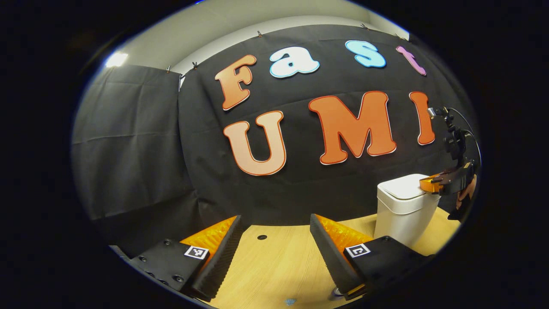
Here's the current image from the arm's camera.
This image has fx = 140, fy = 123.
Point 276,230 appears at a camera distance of 24 inches.
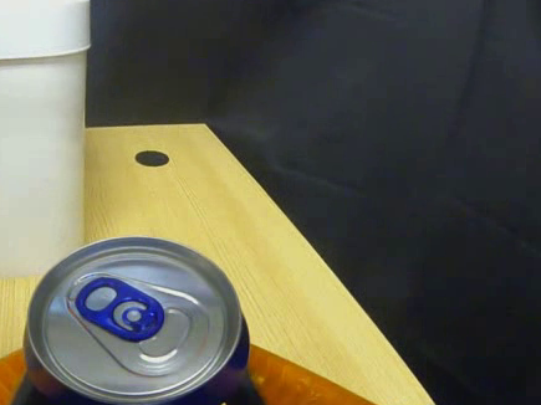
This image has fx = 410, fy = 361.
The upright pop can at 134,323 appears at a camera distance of 3 inches.
